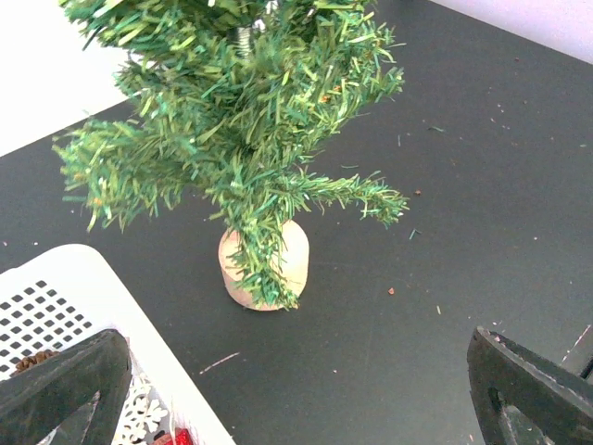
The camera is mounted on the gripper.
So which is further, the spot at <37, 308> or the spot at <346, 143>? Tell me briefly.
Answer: The farther one is the spot at <346, 143>.
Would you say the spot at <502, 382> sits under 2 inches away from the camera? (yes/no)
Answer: No.
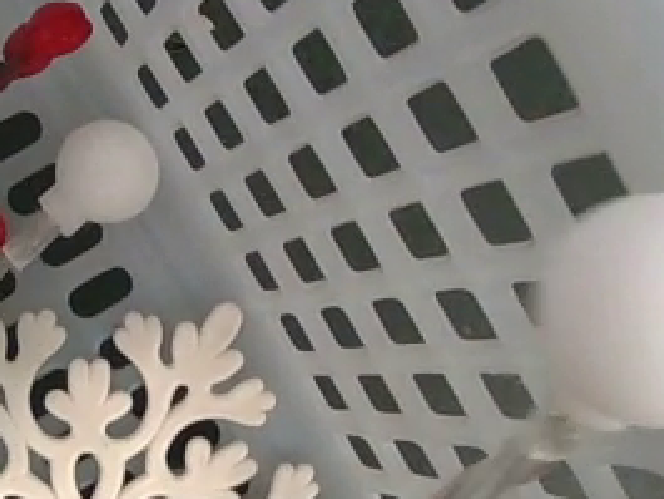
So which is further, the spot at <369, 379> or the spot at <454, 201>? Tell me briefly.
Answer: The farther one is the spot at <369, 379>.
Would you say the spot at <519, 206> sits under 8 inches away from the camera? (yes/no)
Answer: Yes.
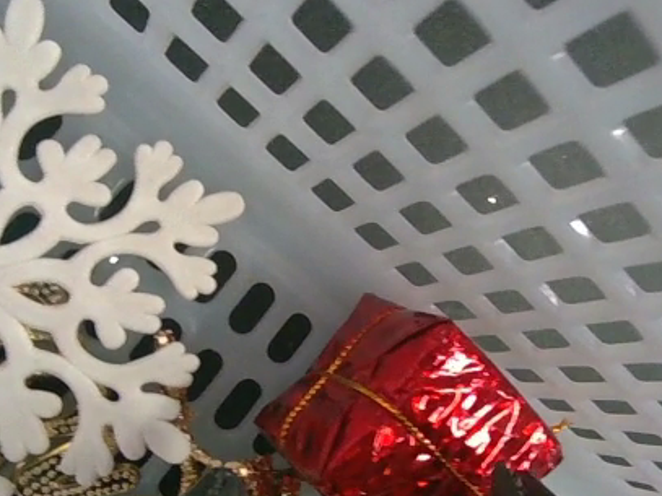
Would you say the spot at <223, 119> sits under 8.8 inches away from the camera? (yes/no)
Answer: Yes.
